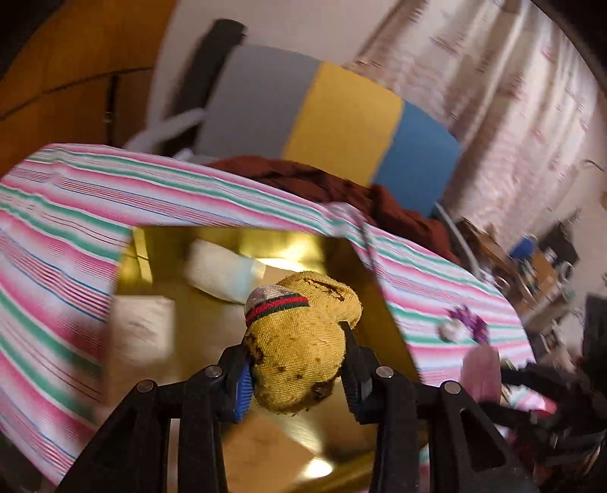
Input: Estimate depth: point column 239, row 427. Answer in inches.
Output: Estimated at 5.2 inches.
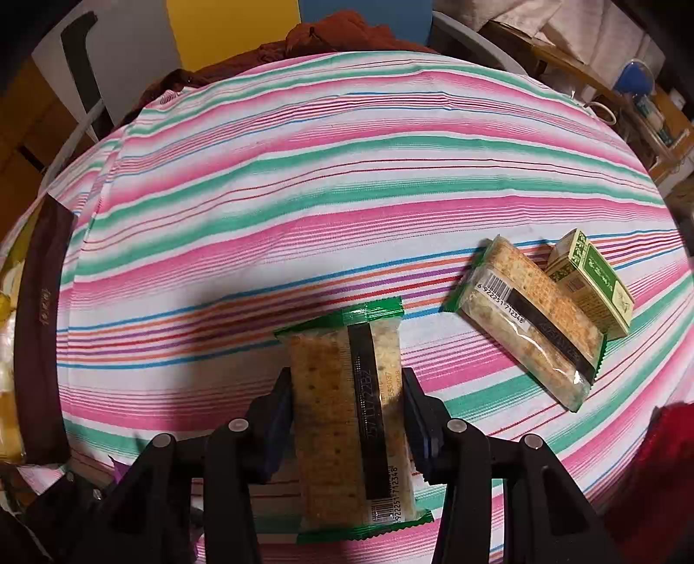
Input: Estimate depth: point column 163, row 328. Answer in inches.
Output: Estimated at 5.4 inches.
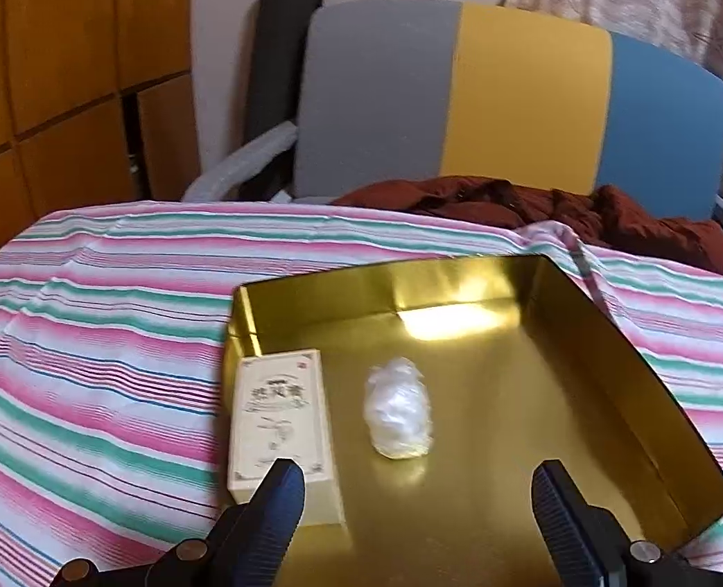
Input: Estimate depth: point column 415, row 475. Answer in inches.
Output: Estimated at 9.4 inches.
